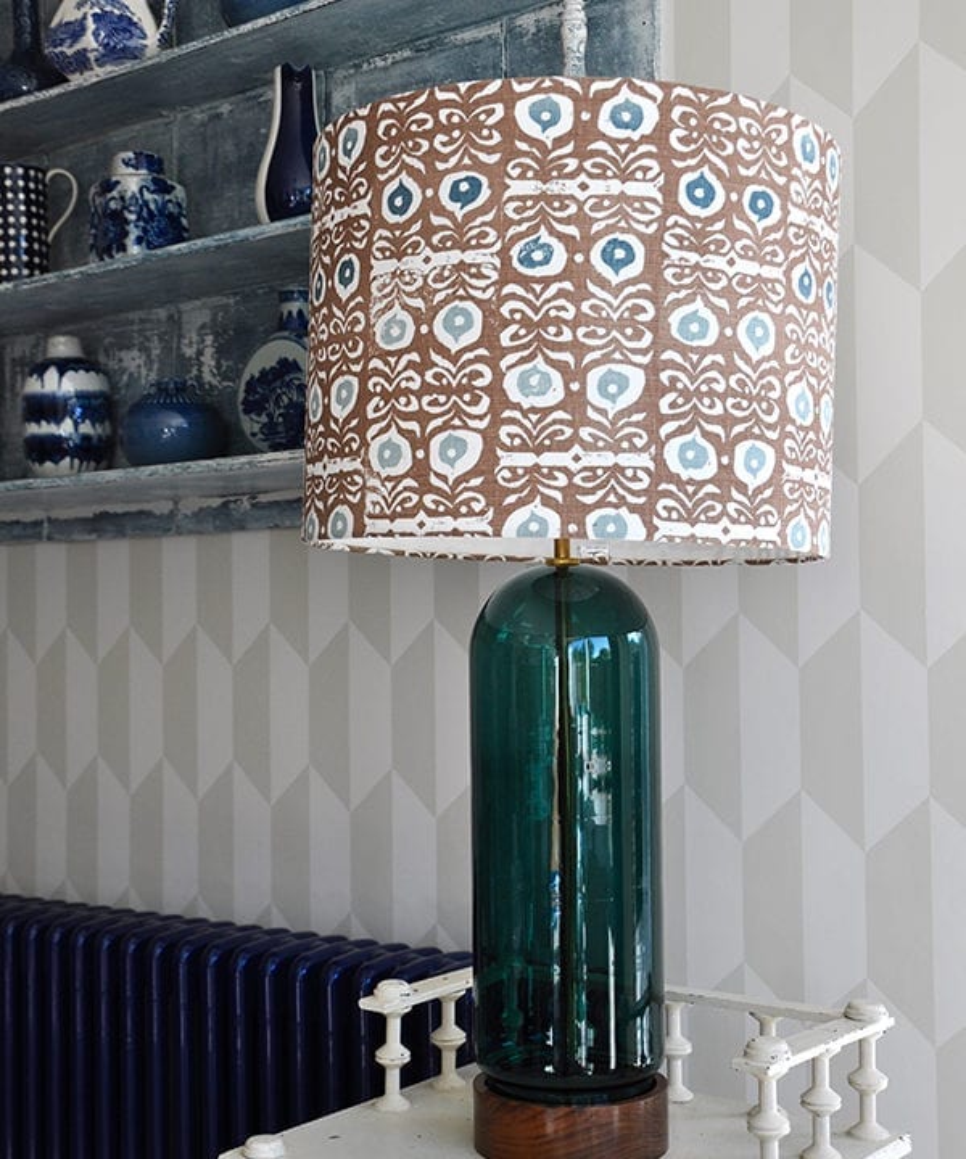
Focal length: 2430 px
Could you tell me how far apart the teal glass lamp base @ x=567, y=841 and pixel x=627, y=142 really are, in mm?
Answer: About 501 millimetres.
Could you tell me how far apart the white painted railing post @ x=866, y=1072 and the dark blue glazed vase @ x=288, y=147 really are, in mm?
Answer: About 1015 millimetres.
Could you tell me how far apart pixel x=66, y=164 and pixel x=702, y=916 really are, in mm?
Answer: About 1135 millimetres.
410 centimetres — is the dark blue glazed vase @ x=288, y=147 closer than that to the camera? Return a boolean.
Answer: true
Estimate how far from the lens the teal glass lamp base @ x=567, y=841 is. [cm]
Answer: Depth: 176.4 centimetres.
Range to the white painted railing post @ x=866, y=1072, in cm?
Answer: Roughly 187.4 centimetres.
